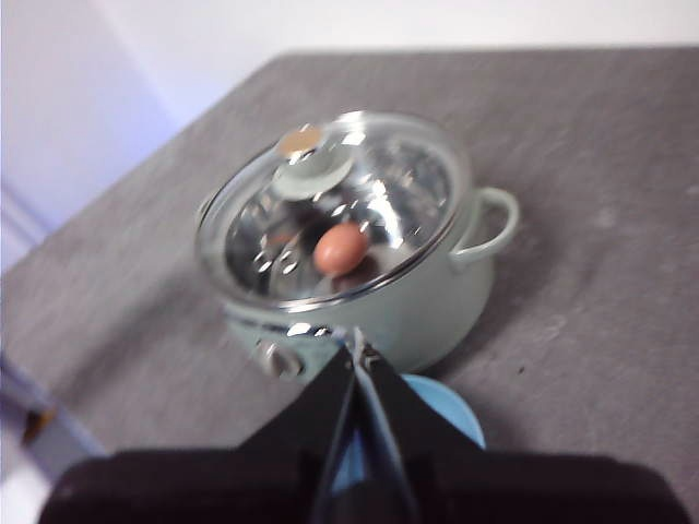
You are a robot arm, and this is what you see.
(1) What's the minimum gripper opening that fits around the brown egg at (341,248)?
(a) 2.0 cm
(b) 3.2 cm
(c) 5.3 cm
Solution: c
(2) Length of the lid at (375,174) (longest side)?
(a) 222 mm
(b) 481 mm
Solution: a
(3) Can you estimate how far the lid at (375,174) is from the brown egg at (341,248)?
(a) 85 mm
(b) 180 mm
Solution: a
